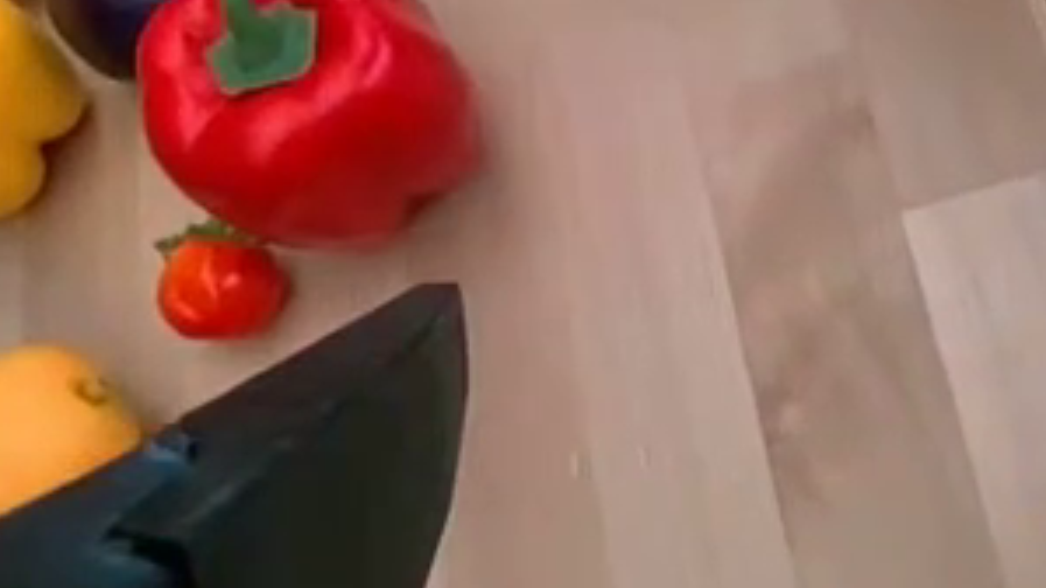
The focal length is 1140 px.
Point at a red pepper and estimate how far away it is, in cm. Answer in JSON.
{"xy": [306, 89], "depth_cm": 27.4}
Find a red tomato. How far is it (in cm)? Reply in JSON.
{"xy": [229, 285], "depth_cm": 32.1}
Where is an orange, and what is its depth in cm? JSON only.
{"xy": [26, 421], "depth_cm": 30.2}
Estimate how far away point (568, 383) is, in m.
0.31
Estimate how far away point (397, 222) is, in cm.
31.2
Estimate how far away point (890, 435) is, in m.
0.28
